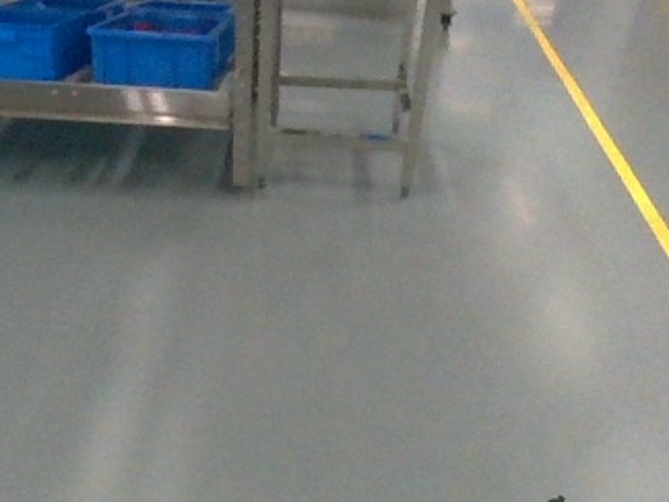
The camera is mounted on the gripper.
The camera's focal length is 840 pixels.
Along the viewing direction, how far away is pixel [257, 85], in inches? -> 101.2 inches
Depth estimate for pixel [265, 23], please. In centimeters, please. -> 249.5 centimeters
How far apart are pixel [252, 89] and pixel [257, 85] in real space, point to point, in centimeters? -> 1.7 centimeters
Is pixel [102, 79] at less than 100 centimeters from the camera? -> No
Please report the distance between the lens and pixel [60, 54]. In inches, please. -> 97.2 inches
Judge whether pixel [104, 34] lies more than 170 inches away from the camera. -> No
